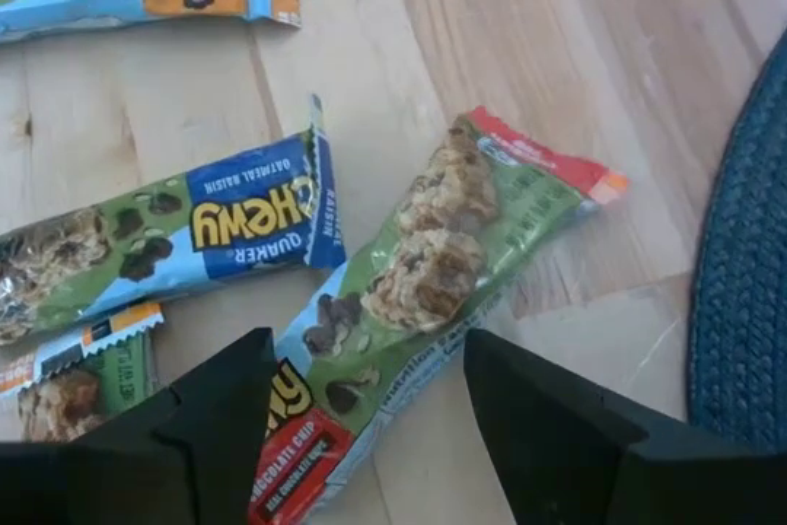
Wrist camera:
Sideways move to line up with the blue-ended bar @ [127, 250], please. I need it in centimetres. Left: 6.1 centimetres
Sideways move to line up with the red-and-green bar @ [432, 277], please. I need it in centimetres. Right: 1.3 centimetres
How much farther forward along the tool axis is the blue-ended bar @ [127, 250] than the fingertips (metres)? 0.018 metres
